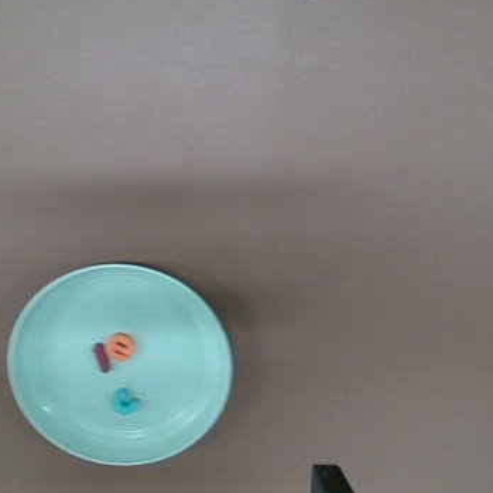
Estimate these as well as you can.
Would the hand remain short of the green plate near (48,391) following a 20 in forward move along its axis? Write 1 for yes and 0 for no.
0

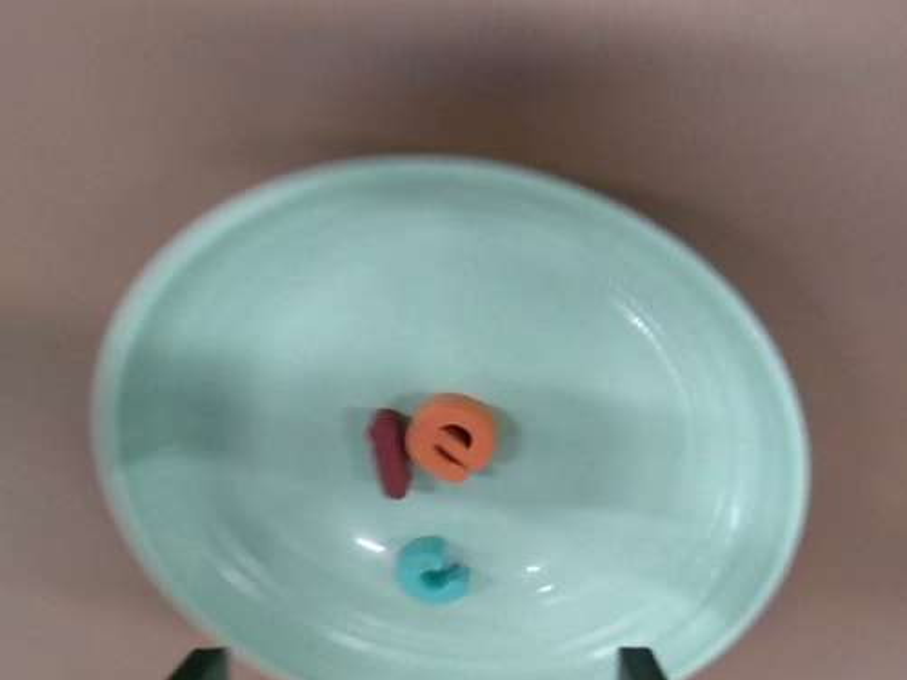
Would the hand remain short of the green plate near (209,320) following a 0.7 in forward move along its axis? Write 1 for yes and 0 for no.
1

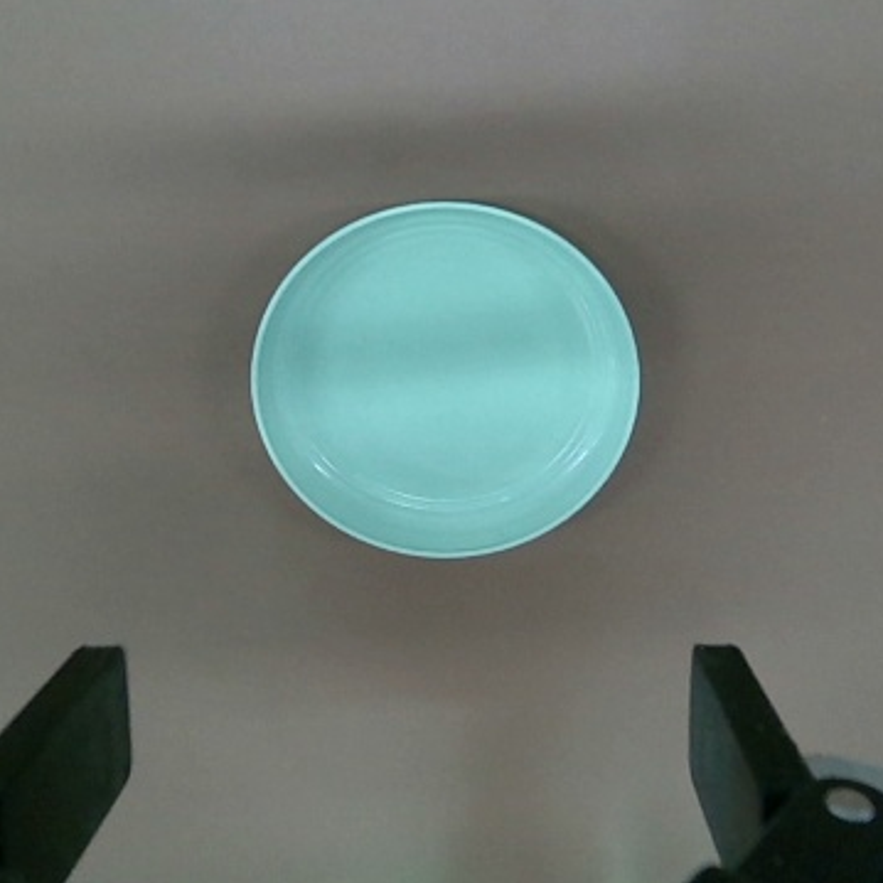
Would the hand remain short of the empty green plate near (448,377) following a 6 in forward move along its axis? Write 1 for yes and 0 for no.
1

